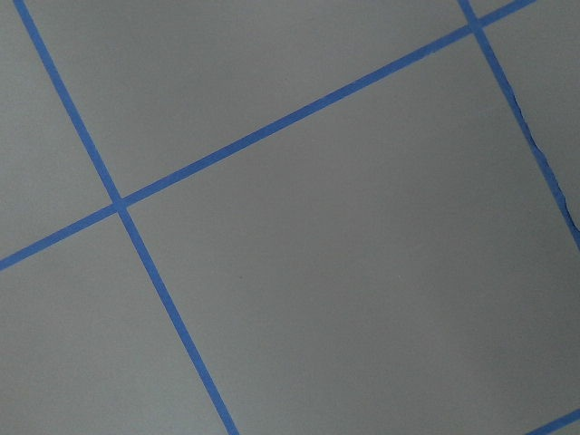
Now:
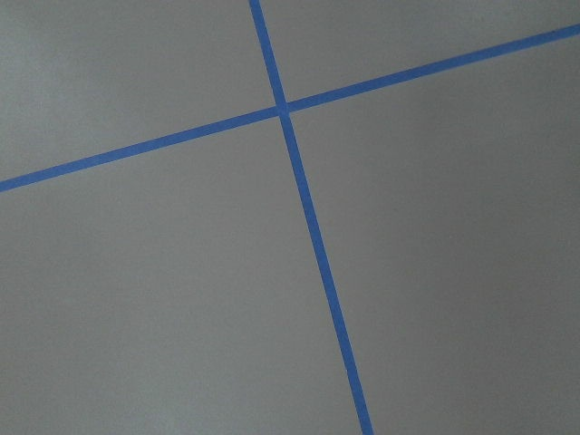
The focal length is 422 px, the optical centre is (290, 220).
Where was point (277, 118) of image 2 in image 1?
[116, 214]
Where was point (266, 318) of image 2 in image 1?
[147, 394]
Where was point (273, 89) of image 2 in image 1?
[108, 186]
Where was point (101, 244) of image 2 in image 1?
out of view
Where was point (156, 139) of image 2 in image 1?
[12, 253]
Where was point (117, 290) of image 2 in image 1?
[10, 396]
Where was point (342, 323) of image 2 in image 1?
[215, 385]
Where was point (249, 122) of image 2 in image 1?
[93, 222]
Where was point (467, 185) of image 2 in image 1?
[301, 240]
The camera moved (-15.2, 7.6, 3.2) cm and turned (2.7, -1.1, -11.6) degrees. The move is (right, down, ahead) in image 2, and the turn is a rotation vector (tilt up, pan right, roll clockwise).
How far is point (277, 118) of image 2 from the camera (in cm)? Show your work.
Same point in image 1: (116, 214)
Lens distortion: small
With the camera's turn undone = (116, 214) rotated by (-2.7, 1.1, 11.6) degrees = (128, 200)
Disparity in x = 128 − 277 = -149 px
Pixels from centre = 128 − 290 = -162 px
Depth = (focal length × move right − pixels from centre × move ahead) / disparity = (422 × (-15.2) − (-162) × 3.2) / (-149) = (-6414.4 − (-518.4)) / (-149) = -5896 / (-149) = 39.6 cm
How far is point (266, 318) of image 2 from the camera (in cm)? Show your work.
Same point in image 1: (147, 394)
Lens distortion: small
With the camera's turn undone = (147, 394) rotated by (-2.7, 1.1, 11.6) degrees = (119, 384)
Disparity in x = 119 − 266 = -147 px
Pixels from centre = 119 − 290 = -171 px
Depth = (focal length × move right − pixels from centre × move ahead) / disparity = (422 × (-15.2) − (-171) × 3.2) / (-147) = (-6414.4 − (-547.2)) / (-147) = -5867.2 / (-147) = 39.9 cm
